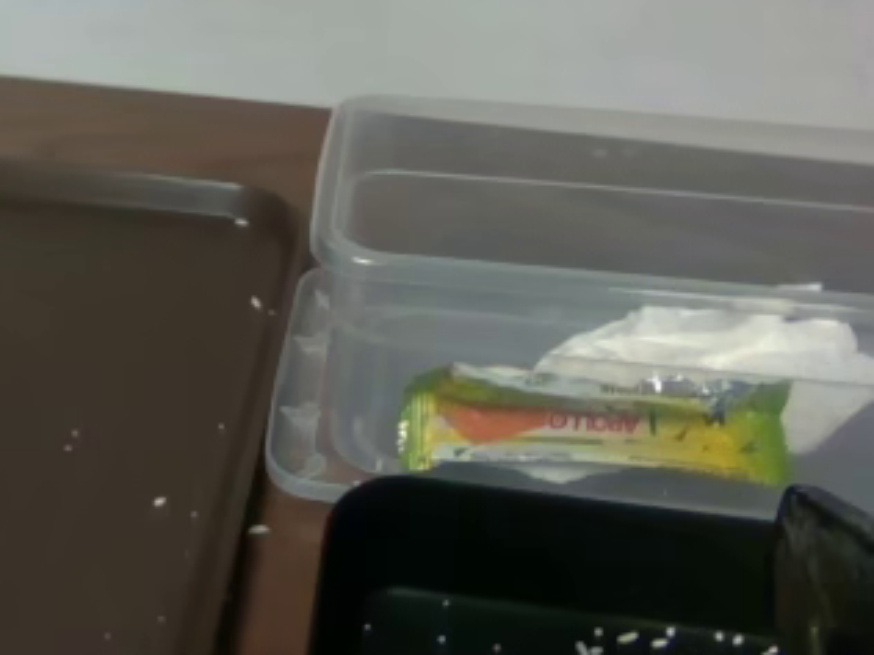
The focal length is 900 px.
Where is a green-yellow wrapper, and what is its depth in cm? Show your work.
Position in the image: (482, 415)
Endpoints: (403, 415), (781, 431)
Apparent span = √((781 - 403)² + (431 - 415)²) = 378 px
Real span ≈ 13.4 cm
Distance = focal length · real span / apparent span = 900 · 13.4 / 378 = 31.9 cm
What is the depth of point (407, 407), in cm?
30.5
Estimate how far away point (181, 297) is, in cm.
41.7
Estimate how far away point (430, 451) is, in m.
0.314
